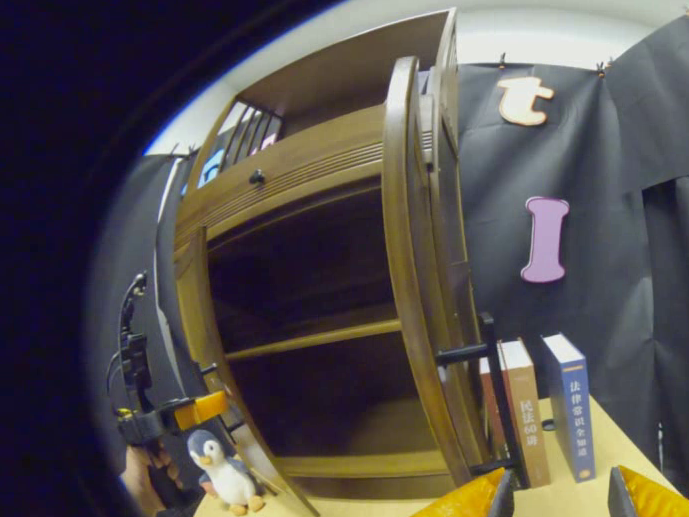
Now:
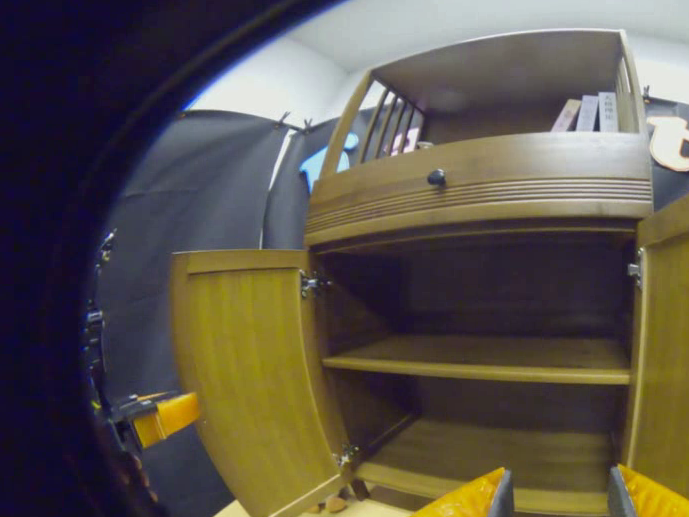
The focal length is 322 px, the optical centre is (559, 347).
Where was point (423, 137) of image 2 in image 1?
[279, 139]
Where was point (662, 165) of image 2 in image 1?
[512, 122]
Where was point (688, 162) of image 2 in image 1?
[540, 116]
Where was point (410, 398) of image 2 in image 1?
[297, 388]
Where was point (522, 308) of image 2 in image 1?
[370, 279]
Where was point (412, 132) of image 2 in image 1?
[269, 137]
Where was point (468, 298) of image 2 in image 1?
[323, 280]
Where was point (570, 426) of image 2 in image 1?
hidden
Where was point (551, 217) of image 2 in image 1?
[341, 185]
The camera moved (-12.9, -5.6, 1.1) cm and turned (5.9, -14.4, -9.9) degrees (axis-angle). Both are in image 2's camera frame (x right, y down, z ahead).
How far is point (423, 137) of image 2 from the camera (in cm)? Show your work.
In image 1: (279, 139)
Lens distortion: too large to triangulate
Estimated depth ≈ 55.4 cm
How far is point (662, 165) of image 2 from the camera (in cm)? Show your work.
In image 1: (512, 122)
Lens distortion: too large to triangulate
Estimated depth ≈ 76.6 cm
